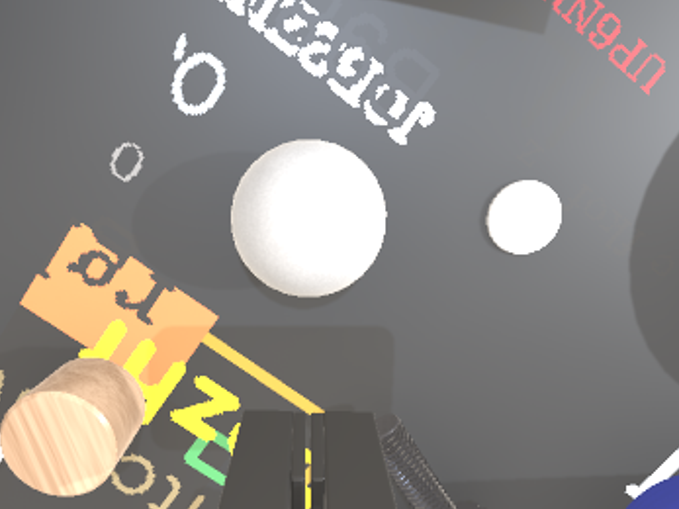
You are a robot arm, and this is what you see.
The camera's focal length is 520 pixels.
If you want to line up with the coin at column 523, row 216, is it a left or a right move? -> The coin at column 523, row 216? right.
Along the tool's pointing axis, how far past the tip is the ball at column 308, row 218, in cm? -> 3.5 cm forward.
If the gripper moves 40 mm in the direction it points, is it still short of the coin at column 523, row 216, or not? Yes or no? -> yes
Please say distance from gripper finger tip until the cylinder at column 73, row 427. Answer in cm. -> 7.4 cm.
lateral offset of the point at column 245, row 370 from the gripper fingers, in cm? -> 2.0 cm to the left to line up with the point at column 245, row 370.
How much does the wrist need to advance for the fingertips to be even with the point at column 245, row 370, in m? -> Estimated 0.062 m.
